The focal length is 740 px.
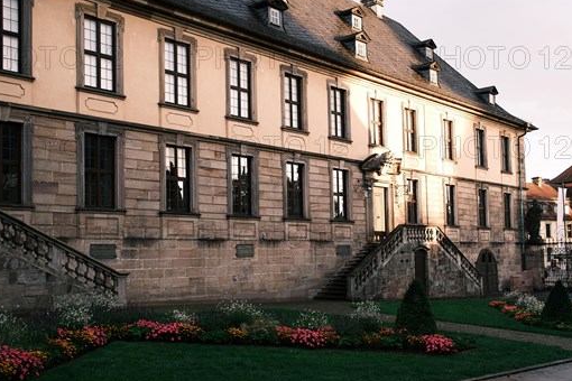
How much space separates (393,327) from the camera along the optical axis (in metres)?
18.9

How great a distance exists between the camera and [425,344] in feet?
56.5

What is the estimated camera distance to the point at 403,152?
38.6m

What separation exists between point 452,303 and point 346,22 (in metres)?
17.2

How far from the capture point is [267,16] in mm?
31861

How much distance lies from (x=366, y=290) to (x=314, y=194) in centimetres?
472

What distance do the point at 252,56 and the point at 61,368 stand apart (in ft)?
61.9

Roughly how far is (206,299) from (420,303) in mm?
10440

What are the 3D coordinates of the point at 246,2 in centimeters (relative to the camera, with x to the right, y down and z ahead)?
(-173, -816, 3217)

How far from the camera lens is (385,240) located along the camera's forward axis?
33.0 m

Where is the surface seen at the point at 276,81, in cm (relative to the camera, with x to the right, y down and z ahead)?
(-40, -458, 3106)

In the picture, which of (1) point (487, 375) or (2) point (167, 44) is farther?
(2) point (167, 44)

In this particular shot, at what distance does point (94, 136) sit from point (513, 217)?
32.1 metres

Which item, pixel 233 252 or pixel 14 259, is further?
pixel 233 252

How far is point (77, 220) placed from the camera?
23.2 meters

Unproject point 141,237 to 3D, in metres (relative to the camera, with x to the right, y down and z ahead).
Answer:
(-4.82, 1.56, 25.00)

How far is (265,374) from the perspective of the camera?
13.6 m

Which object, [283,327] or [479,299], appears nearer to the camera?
[283,327]

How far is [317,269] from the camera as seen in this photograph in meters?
32.0

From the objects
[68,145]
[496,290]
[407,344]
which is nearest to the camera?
[407,344]

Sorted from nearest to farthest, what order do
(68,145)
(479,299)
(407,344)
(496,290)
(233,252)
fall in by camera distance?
(407,344) → (68,145) → (233,252) → (479,299) → (496,290)

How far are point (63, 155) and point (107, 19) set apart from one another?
497 cm

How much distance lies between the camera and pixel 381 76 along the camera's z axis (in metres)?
36.5
